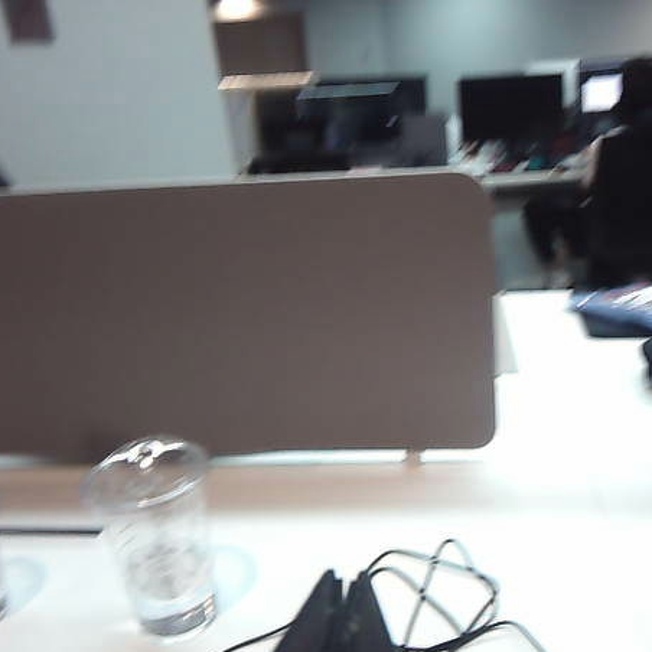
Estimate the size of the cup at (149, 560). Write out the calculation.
Physical span ≈ 15.7 cm
Edges: (143, 439), (153, 634)
Span in the image = √((153 − 143)² + (634 − 439)²) = 195 px
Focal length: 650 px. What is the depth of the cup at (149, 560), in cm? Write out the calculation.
Depth = focal length × physical span / span in the image = 650 × 15.7 / 195 = 52.3 cm
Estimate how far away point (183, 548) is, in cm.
51.6
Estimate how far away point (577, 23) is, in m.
4.184
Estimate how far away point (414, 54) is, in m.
4.374
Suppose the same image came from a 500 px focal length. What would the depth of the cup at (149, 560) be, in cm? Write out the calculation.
Depth = focal length × physical span / span in the image = 500 × 15.7 / 195 = 40.3 cm
